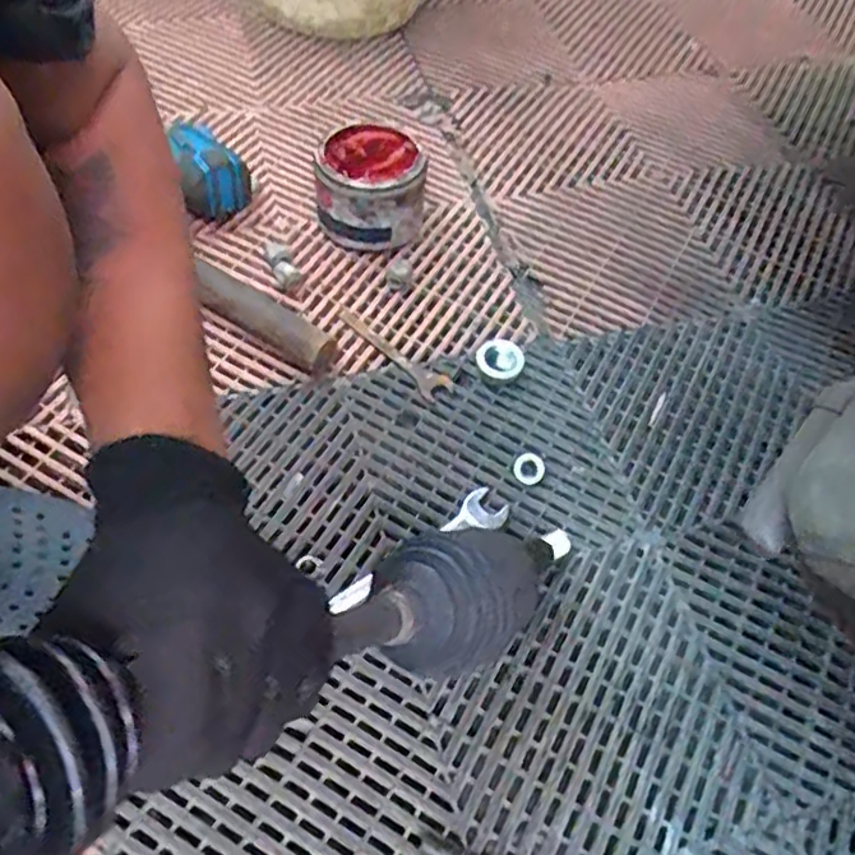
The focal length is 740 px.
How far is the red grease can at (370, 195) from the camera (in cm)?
71.3
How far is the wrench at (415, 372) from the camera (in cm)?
65.1
